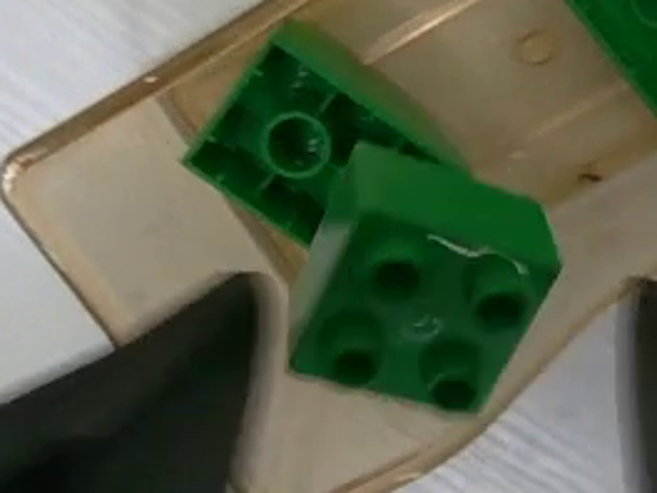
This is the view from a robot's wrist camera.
Please tell me the depth of the spot at pixel <329, 130> as seen from the camera. Round it. 7 inches
If you measured straight from the spot at pixel <640, 265> to the spot at pixel <294, 43> with a ruler, what would you get? Round it. 4 inches
If I'm looking through this camera, how far away is the spot at pixel <434, 80>? Round it. 8 inches
Could you estimate how far the spot at pixel <640, 265> is from the camera? Round it. 9 inches
The spot at pixel <434, 80> to the spot at pixel <416, 128>, how far? Round it. 1 inch
Which is farther out, the spot at pixel <125, 138> or the spot at pixel <294, 43>? the spot at pixel <125, 138>
